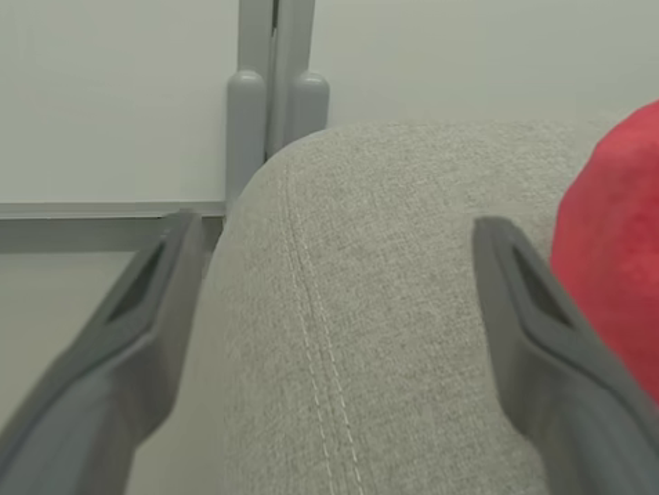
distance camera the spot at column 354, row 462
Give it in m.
around 0.201 metres
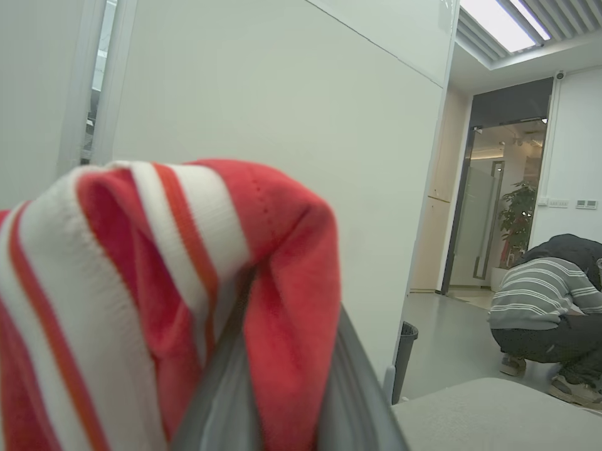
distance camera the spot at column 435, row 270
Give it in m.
around 3.879 metres
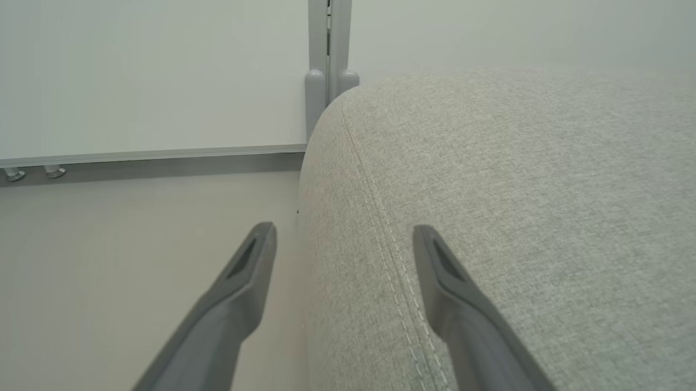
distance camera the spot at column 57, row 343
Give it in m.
around 0.444 metres
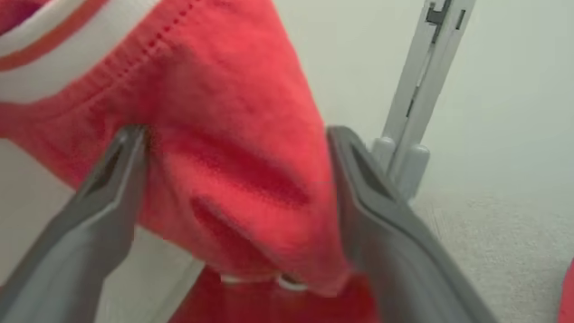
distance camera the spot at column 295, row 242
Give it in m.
around 0.101 metres
